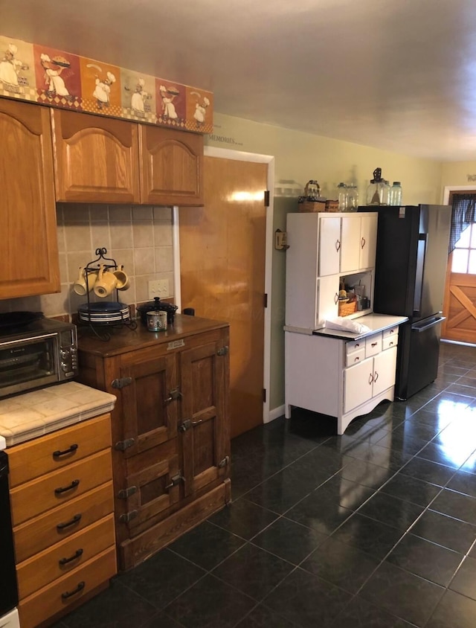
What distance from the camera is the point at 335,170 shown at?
4.36 meters

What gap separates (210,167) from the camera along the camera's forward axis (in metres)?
3.22

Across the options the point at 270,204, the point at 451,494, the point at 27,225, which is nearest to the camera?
the point at 27,225

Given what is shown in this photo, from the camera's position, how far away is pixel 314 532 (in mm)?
2613

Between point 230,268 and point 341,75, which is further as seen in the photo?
point 230,268

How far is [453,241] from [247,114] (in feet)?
14.1

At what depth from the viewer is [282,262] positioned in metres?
3.94

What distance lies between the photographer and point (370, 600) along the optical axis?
2.14 m

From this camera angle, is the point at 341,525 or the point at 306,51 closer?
the point at 306,51

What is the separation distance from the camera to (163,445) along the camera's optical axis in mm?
2424

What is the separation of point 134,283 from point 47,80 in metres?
1.17

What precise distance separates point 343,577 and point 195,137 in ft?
7.43

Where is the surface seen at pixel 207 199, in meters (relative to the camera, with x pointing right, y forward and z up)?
(-0.20, 3.24, 0.75)

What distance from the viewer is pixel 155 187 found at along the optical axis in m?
2.44

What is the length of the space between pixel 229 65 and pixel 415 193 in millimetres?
4310

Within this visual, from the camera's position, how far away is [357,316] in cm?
431

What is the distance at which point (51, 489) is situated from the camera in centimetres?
188

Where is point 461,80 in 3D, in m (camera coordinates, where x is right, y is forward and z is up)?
(1.11, 2.49, 1.16)

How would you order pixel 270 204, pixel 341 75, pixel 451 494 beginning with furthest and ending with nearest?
pixel 270 204 → pixel 451 494 → pixel 341 75

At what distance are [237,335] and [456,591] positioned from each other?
2051 mm

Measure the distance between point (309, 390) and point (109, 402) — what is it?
7.20 feet

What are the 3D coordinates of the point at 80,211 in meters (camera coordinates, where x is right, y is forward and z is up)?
(-0.79, 2.52, 0.52)

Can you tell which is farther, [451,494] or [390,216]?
[390,216]
